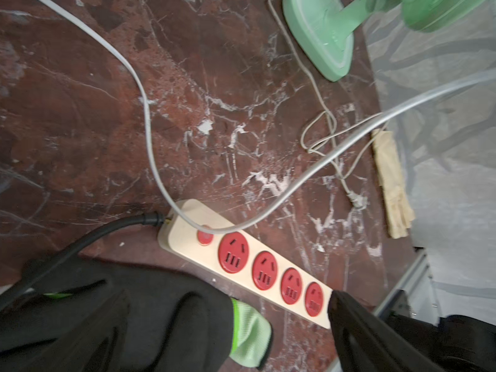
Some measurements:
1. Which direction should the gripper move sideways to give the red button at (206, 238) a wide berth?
right
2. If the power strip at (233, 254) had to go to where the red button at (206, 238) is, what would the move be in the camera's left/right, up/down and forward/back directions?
left 2.5 cm, up 1.8 cm, back 1.2 cm
